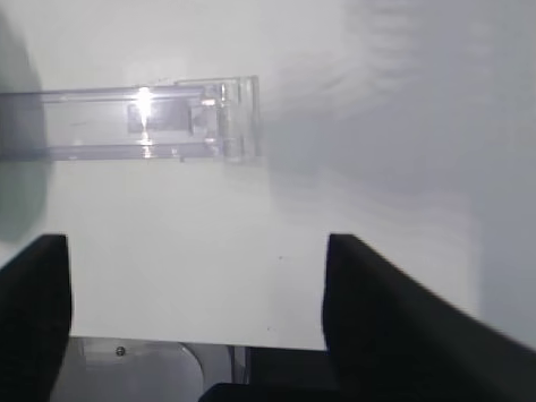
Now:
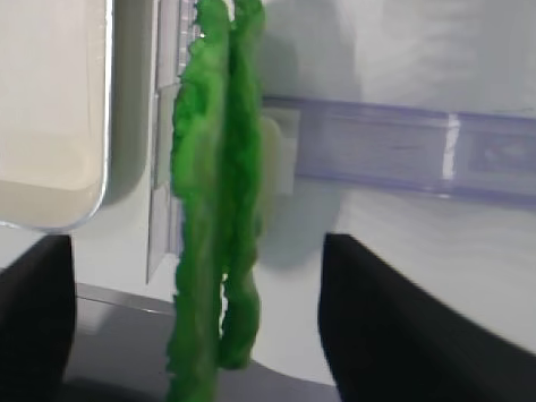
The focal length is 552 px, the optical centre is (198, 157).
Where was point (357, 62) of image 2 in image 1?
[31, 60]
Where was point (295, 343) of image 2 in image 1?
hidden
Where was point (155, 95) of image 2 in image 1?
out of view
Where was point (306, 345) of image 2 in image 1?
hidden
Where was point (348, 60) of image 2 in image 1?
[24, 59]
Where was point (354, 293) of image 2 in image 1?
on the gripper
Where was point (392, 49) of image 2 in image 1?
[53, 46]
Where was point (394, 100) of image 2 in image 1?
[65, 86]
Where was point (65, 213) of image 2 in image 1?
out of view
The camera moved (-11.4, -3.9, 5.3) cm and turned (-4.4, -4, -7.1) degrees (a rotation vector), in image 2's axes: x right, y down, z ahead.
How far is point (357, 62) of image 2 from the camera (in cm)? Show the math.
Match in image 1: (31, 60)
Lens distortion: small
With the camera's turn undone = (31, 60) rotated by (4.4, 4, 7.1) degrees = (85, 0)
Parallax in x = 85 - 357 = -272 px
Pixels from centre = 85 - 198 = -113 px
Depth = (focal length × move right - pixels from centre × move ahead) / parallax = (552 × (-11.4) - (-113) × 5.3) / (-272) = (-6292.8 - (-598.9)) / (-272) = -5693.9 / (-272) = 20.9 cm
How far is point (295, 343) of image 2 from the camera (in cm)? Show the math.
Match in image 1: hidden, so can't triangulate
Depth by eye ≈ 24.9 cm
